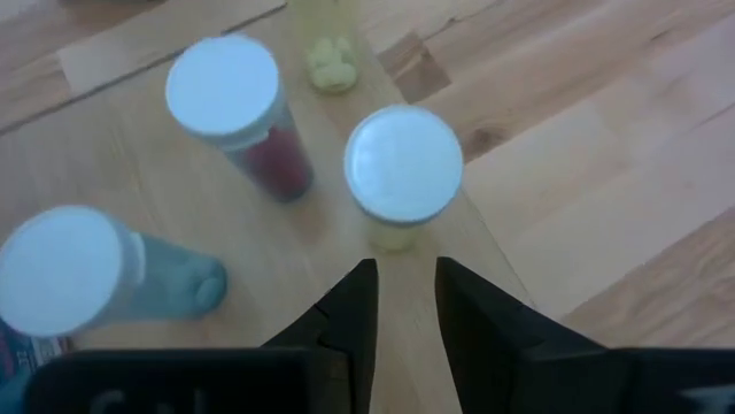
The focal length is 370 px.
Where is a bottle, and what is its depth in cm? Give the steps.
Location: (93, 274)
Endpoints: (113, 217), (113, 321)
Apparent span = 321 − 217 = 104 px
Real span ≈ 2.2 cm
Distance = focal length × real span ÷ apparent span = 370 × 2.2 ÷ 104 = 7.8 cm
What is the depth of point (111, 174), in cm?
14.7
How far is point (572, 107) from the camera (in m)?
0.206
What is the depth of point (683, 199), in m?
0.193
